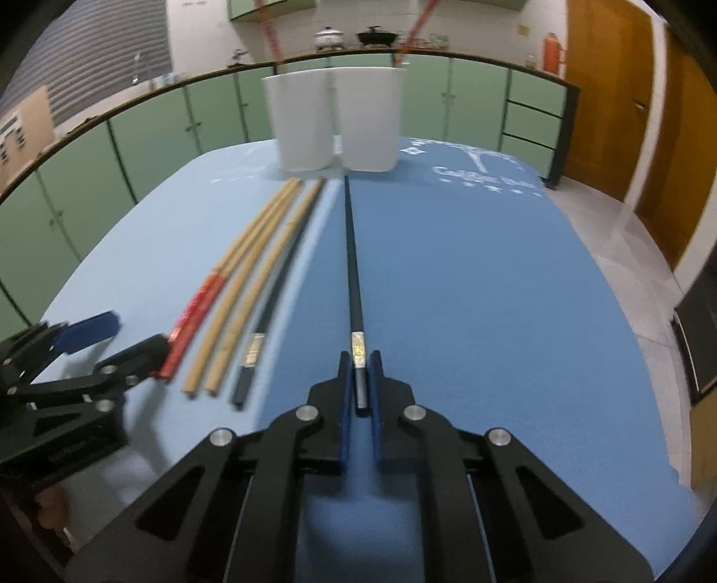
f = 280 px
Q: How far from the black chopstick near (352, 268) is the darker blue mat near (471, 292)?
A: 76 mm
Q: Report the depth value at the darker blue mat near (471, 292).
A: 163 mm
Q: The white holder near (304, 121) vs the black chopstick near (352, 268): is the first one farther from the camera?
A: Yes
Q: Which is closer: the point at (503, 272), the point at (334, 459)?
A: The point at (334, 459)
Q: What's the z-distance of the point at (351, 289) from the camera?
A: 160 mm
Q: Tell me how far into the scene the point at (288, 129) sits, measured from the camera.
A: 264 mm
